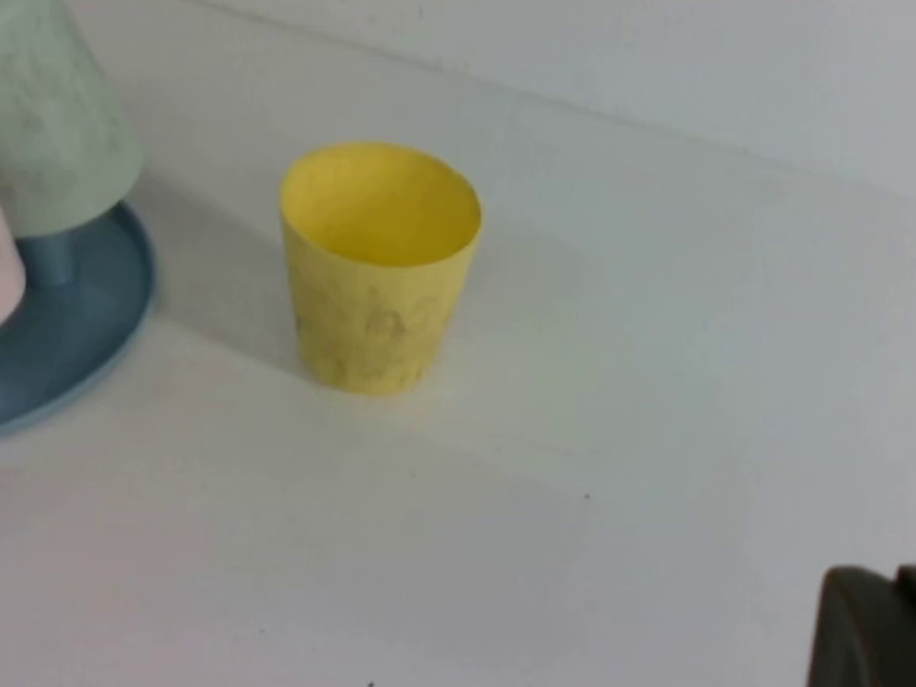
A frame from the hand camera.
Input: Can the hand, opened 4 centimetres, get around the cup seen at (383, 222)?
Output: No
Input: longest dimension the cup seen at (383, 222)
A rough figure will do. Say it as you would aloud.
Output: Ten centimetres
